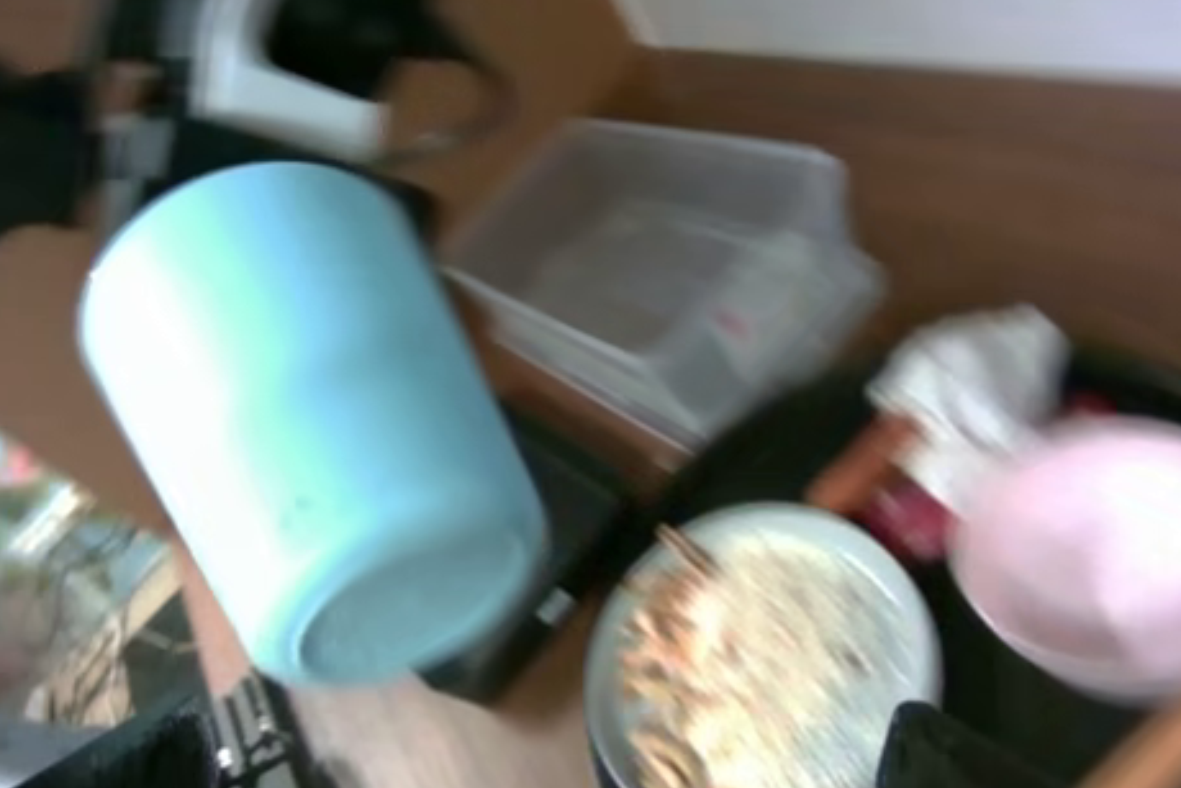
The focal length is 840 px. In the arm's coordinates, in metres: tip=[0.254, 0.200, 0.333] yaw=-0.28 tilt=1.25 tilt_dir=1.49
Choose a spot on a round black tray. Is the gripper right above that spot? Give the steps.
Round black tray: pixel (1041, 719)
Where the gripper would land: below the image
Offset right in the image ≈ 0.060 m
Offset up in the image ≈ 0.127 m
Image right, in the arm's axes = (cos(yaw), sin(yaw)) = (cos(-0.28), sin(-0.28)) = (0.961, -0.276)
Image up, in the arm's axes = (-sin(yaw), cos(yaw)) = (0.276, 0.961)
Move = offset right * image right + offset up * image up = 0.060 * (0.961, -0.276) + 0.127 * (0.276, 0.961) = (0.093, 0.105) m
Goal = tip + move = (0.254, 0.200) + (0.093, 0.105) = (0.347, 0.305) m
Length of the move = sqrt(0.093^2 + 0.105^2) = 0.140 m
Lined up (within 0.02 m)? 0.140 >= 0.02, so no
